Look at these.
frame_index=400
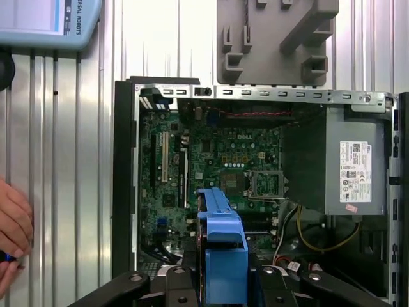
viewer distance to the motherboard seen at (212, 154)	451 mm.
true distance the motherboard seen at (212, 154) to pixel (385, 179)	256 mm.
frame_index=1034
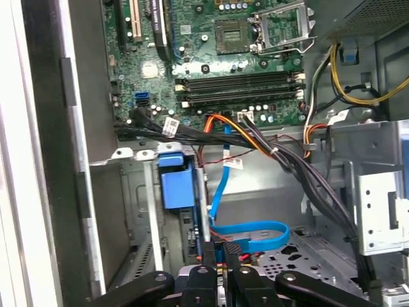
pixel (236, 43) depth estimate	320 mm.
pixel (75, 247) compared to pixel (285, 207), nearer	Pixel (75, 247).
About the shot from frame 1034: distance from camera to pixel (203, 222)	197 mm.
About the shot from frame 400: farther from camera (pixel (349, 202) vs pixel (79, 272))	Pixel (79, 272).
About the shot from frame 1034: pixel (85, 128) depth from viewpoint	173 mm.
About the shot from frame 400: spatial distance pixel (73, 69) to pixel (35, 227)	290 mm.
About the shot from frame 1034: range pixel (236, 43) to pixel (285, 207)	227 mm.
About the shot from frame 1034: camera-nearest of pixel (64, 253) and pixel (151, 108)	Pixel (64, 253).
